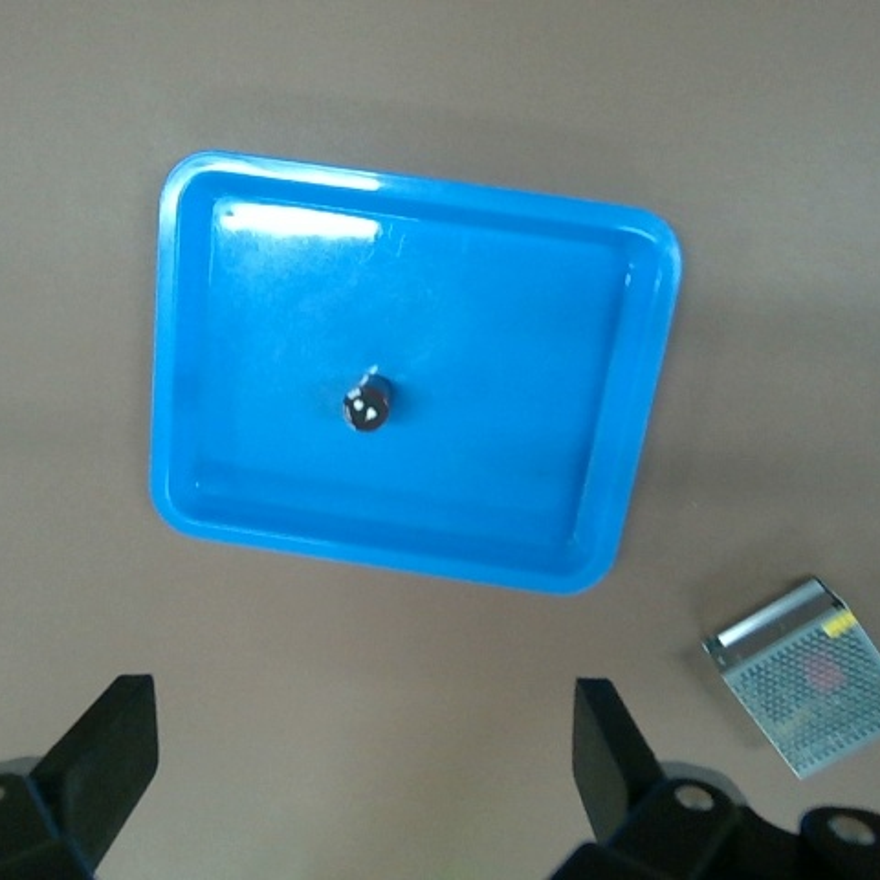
I need the width of the blue tray. Tell me briefly. Answer: About 33 cm, judging by the image.
